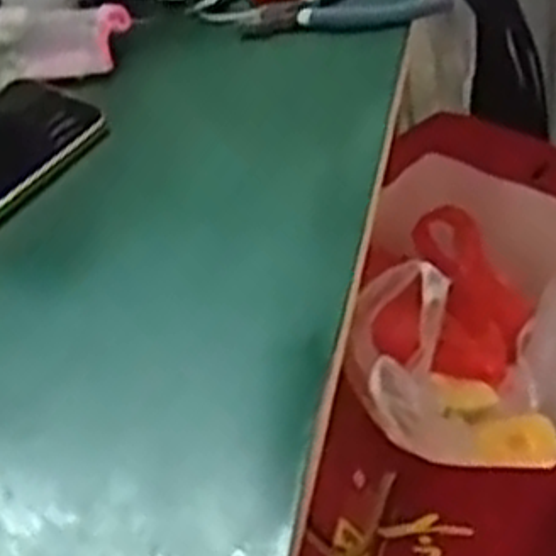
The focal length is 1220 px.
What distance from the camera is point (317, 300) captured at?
0.573m

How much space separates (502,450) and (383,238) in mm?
203

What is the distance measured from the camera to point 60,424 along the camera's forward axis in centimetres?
55.3

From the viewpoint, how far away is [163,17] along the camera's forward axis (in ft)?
2.436

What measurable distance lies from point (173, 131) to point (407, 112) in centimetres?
30.9

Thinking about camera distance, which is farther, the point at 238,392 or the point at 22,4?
the point at 22,4

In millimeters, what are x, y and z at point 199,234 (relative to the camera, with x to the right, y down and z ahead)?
(-40, -22, 621)

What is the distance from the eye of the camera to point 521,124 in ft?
2.933

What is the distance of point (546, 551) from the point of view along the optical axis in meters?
0.724

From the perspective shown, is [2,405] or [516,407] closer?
[2,405]

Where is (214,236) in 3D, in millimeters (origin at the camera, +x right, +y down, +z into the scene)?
(-32, -21, 617)

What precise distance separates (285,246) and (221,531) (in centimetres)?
16.3

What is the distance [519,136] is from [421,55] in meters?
0.093

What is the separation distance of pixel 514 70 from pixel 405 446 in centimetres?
32.8

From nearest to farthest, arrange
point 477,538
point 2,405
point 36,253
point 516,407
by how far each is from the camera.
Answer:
point 2,405, point 36,253, point 477,538, point 516,407

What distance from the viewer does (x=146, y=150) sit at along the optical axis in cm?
68.3

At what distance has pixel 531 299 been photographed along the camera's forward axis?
0.879m

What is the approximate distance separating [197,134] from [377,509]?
0.240m

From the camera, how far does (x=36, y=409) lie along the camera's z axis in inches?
22.24

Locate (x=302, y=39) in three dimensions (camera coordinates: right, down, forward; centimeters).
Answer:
(1.5, -14.0, 71.8)

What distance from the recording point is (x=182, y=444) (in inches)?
20.74

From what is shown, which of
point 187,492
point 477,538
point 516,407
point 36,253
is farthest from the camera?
point 516,407

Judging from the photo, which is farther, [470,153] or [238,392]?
[470,153]
